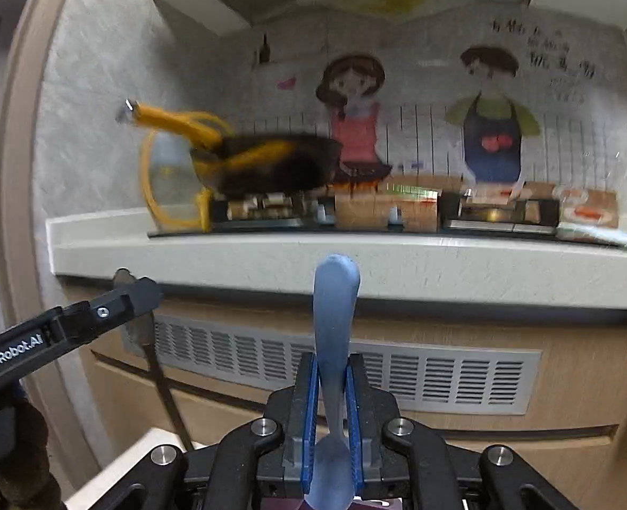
(1) Could you figure out which of the spot at x=293, y=483 and the blue spoon seen at x=334, y=322 is farther away?
Solution: The blue spoon seen at x=334, y=322.
(2) Please tell me the depth of the slatted vent seen at x=409, y=375 as seen from the camera. I need it in cm.
Solution: 32 centimeters.
(3) Report the depth value at the spot at x=381, y=196. I need it in cm.
Solution: 84 centimeters.
(4) Please report the distance between the lens and the spot at x=272, y=374. I need it in cm.
Solution: 38 centimeters.
